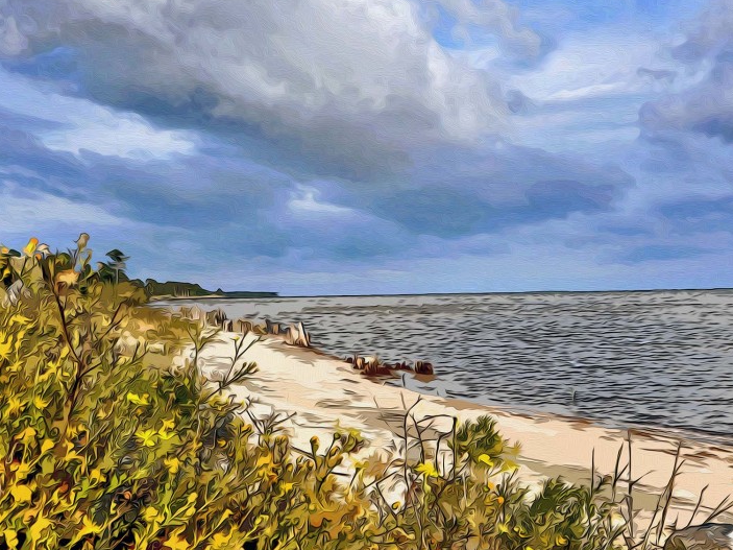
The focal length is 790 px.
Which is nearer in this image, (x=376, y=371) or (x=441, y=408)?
(x=441, y=408)

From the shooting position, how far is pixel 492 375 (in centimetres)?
2427

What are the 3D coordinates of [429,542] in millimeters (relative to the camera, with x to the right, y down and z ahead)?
(249, 1058, 3170)

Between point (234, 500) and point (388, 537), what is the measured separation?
0.64 m

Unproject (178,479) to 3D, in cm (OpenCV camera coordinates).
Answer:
(-73, 80, 312)

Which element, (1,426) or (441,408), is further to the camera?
(441,408)

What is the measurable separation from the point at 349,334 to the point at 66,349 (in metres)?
38.0

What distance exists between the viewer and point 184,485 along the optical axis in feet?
9.10

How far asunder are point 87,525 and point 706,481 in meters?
9.15

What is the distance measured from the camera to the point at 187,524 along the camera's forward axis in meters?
2.96

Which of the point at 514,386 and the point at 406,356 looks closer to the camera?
the point at 514,386

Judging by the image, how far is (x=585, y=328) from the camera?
50233mm

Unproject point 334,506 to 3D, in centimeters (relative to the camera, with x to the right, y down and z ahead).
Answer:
(-13, 92, 319)

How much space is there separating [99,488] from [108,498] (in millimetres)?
131

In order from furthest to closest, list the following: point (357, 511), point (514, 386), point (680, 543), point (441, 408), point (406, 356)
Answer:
point (406, 356) → point (514, 386) → point (441, 408) → point (680, 543) → point (357, 511)

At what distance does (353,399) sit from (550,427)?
3298 mm

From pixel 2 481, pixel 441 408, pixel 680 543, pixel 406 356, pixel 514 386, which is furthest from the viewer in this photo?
pixel 406 356

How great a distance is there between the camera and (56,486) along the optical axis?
2890mm

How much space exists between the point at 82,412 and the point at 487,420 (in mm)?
1767

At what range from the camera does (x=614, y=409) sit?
1785 cm

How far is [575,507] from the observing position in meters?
3.67

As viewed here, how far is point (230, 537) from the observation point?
106 inches

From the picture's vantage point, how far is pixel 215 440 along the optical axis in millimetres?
4031
